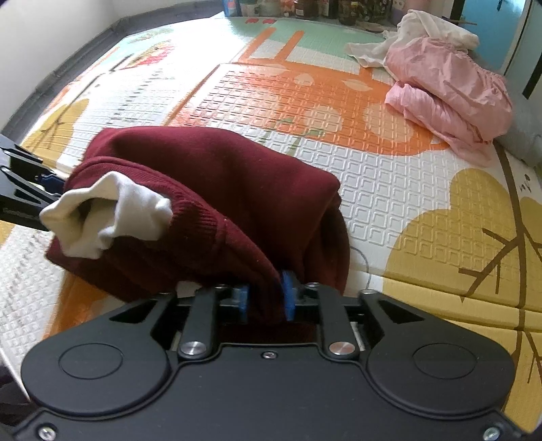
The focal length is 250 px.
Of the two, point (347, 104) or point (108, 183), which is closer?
point (108, 183)

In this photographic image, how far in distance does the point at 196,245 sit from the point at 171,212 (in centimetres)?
1.8

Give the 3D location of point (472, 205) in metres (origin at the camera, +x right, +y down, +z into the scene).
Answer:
(0.224, -0.013, 0.214)

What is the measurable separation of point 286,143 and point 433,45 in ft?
0.932

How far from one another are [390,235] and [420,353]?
0.573 feet

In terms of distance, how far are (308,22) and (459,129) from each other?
0.459 meters

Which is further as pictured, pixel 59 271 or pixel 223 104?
pixel 223 104

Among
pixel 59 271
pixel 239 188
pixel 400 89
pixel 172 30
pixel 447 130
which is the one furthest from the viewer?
pixel 172 30

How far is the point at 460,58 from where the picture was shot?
0.228 meters

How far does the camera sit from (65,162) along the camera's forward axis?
0.292m

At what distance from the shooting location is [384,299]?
80mm

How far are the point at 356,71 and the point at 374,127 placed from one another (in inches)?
6.27

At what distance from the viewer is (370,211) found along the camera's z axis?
0.727 feet

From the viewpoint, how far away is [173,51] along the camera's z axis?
17.51 inches

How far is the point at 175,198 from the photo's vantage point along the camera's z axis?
4.15 inches

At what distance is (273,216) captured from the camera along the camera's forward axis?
5.57 inches

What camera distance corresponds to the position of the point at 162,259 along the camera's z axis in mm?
109

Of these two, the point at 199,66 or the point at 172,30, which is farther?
the point at 172,30

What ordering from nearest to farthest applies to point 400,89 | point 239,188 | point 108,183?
point 108,183 < point 239,188 < point 400,89

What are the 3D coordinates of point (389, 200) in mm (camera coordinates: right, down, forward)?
(115, -16, 225)

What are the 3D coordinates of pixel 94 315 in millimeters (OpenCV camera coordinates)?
(-171, 96, 188)

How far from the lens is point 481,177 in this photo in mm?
229

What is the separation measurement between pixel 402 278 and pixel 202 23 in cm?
73.9
